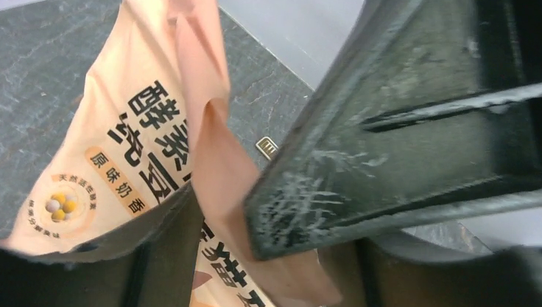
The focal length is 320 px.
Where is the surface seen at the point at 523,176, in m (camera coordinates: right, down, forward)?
(0.058, 0.005, 0.075)

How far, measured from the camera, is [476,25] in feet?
0.23

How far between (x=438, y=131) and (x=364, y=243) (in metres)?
0.03

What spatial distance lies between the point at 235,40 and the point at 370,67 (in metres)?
0.47

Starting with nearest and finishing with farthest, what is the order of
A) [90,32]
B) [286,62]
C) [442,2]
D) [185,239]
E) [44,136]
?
1. [442,2]
2. [185,239]
3. [44,136]
4. [90,32]
5. [286,62]

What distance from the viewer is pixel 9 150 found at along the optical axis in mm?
304

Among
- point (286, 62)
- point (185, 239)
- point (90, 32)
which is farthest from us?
point (286, 62)

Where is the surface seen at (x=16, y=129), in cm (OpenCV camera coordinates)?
(-26.2, -2.5, 31.6)

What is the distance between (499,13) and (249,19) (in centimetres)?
52.5

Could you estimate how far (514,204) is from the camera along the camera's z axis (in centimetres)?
6.9

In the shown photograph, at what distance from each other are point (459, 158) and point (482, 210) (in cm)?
1.2

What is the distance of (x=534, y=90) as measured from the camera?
0.07 m

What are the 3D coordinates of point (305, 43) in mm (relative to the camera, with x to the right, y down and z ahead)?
(56, -178, 515)

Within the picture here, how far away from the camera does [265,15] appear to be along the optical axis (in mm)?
541

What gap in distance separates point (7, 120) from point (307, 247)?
14.86 inches

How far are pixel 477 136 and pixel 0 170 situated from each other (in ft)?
1.23

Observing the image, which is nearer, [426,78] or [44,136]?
[426,78]

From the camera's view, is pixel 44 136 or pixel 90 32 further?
pixel 90 32

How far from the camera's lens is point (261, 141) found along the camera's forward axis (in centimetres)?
41.7

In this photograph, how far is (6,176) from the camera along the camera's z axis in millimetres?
292

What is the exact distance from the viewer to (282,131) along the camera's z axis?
44.3 centimetres

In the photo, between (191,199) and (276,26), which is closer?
(191,199)

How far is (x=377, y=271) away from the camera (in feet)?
0.23
